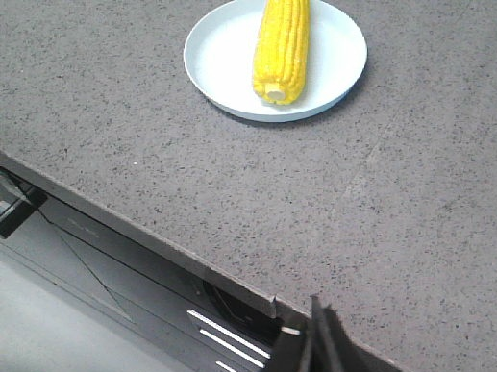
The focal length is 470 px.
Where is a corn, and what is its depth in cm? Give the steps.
Pixel: (281, 50)
Edge pixels: (255, 48), (308, 54)
Size in the image = √((308 - 255)² + (54 - 48)²) = 53 px
Real size ≈ 5.0 cm
Depth = focal length × real size / size in the image = 470 × 5.0 / 53 = 44.3 cm
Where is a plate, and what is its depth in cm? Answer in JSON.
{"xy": [219, 56], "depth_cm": 49.7}
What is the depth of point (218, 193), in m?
0.41
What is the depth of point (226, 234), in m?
0.39
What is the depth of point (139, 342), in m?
1.17
